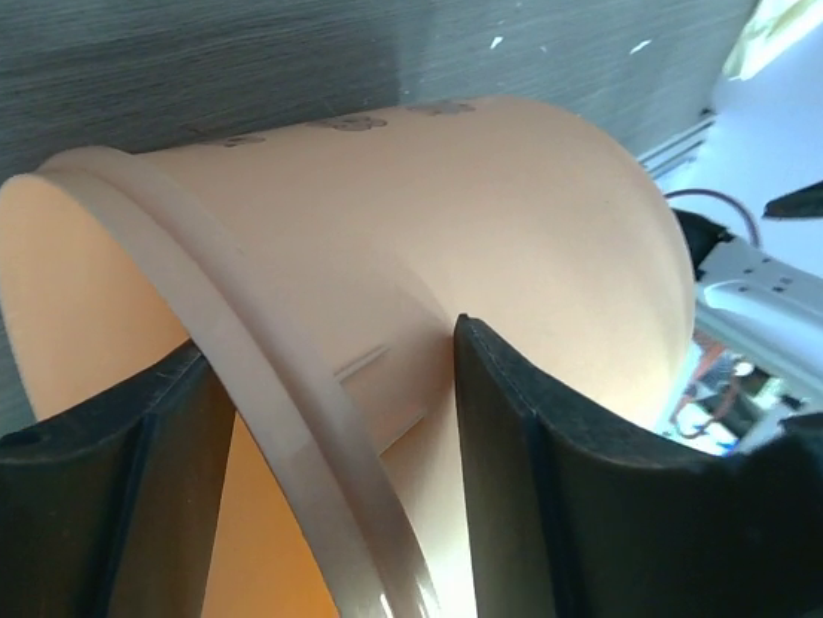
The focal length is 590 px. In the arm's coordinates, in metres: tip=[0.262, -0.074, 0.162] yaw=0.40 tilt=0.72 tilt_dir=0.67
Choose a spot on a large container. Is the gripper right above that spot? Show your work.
Large container: at (319, 252)
Where the gripper would land: (338, 329)
Offset right in the picture ≈ -0.003 m
Offset up in the picture ≈ 0.024 m
Picture right, in the arm's axes = (cos(yaw), sin(yaw)) = (cos(0.40), sin(0.40)) = (0.921, 0.389)
Picture up, in the arm's axes = (-sin(yaw), cos(yaw)) = (-0.389, 0.921)
Move = offset right × picture right + offset up × picture up = -0.003 × (0.921, 0.389) + 0.024 × (-0.389, 0.921) = (-0.012, 0.021) m
Goal = tip + move = (0.262, -0.074) + (-0.012, 0.021) = (0.250, -0.053) m
Length of the move = √((-0.012)² + 0.021²) = 0.024 m
Lined up (within 0.02 m)? 0.024 ≥ 0.02, so no
